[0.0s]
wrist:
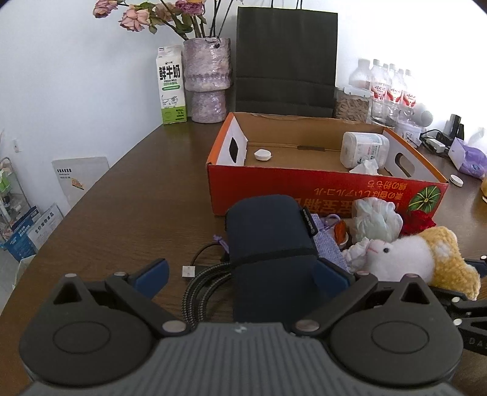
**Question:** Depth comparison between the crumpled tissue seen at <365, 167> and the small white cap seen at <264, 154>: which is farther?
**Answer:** small white cap

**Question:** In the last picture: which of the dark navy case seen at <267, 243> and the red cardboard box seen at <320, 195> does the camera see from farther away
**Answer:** red cardboard box

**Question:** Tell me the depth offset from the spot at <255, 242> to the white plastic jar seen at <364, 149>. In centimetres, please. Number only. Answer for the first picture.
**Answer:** 16.9

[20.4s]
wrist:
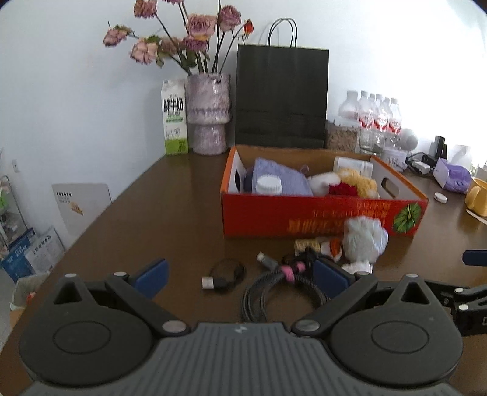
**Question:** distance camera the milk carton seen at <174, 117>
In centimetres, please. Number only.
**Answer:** 62.5

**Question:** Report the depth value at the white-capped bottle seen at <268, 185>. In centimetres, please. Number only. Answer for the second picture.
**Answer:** 34.0

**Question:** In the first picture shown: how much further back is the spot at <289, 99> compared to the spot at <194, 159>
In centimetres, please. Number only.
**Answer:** 11.3

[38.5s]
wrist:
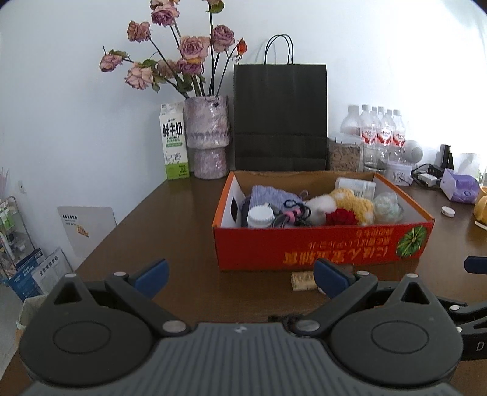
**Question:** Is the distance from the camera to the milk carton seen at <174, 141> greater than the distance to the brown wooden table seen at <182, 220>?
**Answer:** Yes

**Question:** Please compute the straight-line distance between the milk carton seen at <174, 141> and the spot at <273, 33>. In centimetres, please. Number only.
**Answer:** 46.1

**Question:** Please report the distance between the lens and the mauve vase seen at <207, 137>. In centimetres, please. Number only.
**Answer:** 59.9

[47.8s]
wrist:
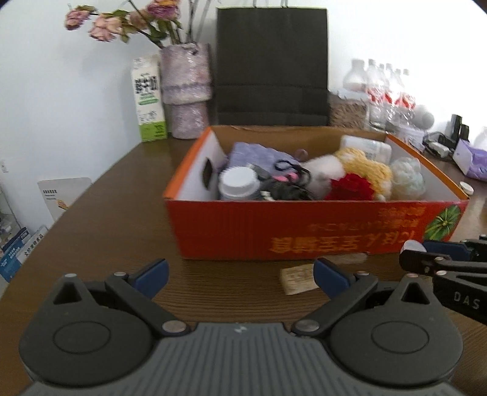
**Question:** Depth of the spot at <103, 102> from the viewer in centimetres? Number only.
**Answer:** 59.6

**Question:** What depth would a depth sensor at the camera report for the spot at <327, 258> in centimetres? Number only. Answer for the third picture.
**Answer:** 28.0

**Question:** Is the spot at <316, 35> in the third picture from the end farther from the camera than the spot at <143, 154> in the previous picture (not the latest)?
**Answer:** No

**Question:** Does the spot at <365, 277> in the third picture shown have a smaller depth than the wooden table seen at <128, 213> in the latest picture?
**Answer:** Yes

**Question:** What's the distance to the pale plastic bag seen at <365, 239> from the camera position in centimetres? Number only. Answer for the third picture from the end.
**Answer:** 24.0

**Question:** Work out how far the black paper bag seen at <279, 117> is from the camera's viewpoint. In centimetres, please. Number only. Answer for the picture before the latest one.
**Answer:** 57.0

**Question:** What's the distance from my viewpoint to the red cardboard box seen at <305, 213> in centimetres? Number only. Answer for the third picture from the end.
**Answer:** 28.9

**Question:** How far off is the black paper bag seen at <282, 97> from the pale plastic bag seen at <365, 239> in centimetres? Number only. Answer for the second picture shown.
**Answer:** 46.6

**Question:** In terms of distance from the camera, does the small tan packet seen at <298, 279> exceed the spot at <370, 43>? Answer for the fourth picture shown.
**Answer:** No

